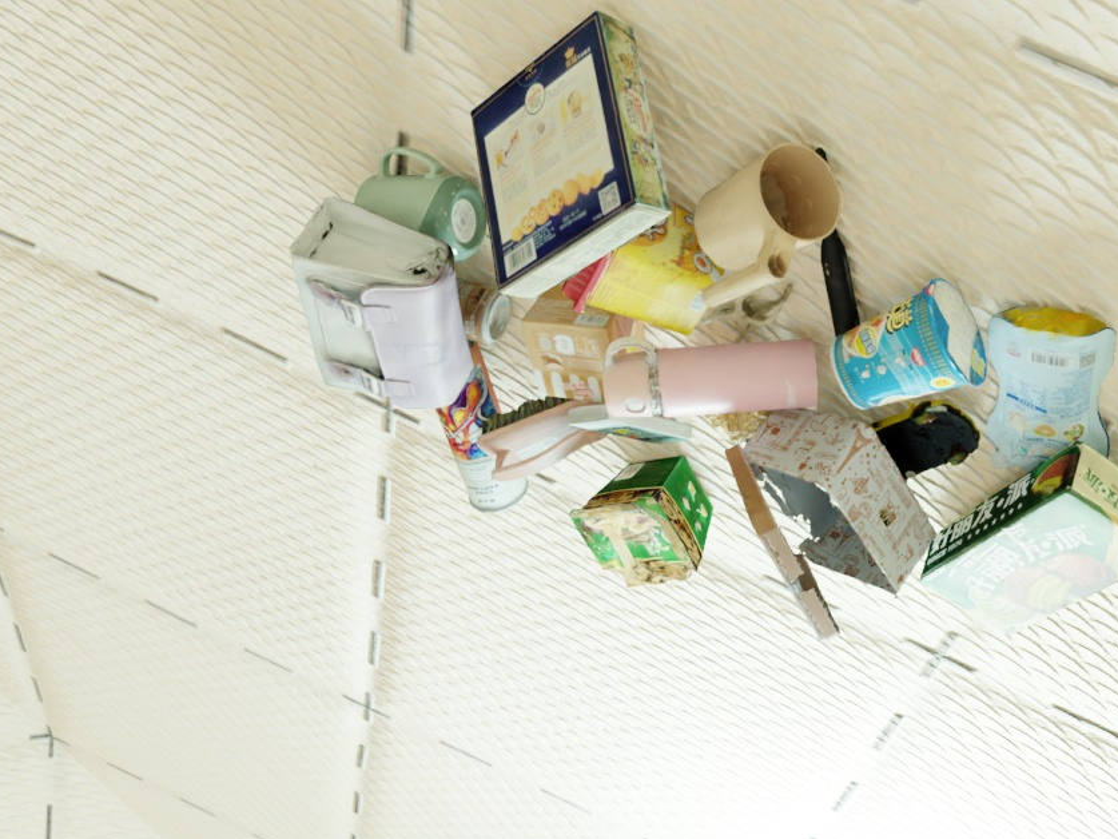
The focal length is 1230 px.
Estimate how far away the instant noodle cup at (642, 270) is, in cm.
110.7
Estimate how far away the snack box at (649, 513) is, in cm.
132.2
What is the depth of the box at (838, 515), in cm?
117.2
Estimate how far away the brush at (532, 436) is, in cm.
130.1
